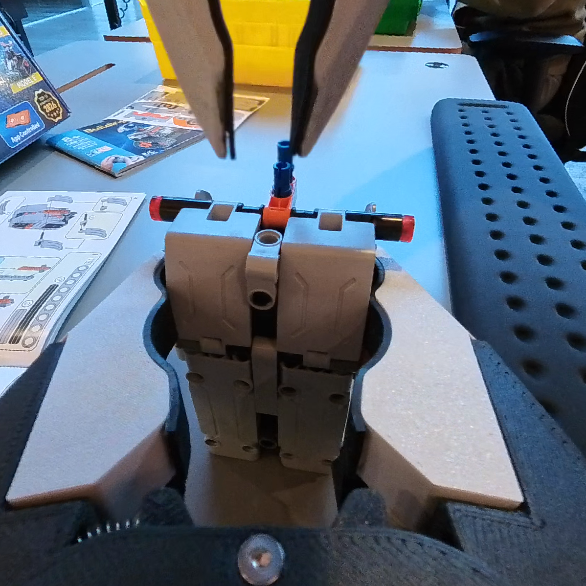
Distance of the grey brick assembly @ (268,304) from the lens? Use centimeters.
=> That's 11 cm.
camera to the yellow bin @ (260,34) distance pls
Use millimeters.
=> Looks like 500 mm.
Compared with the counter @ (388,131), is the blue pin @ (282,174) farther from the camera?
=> no
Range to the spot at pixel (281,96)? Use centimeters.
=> 52 cm or so.
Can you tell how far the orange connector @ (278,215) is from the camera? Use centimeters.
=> It's 12 cm away.
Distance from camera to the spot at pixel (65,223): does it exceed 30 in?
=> no
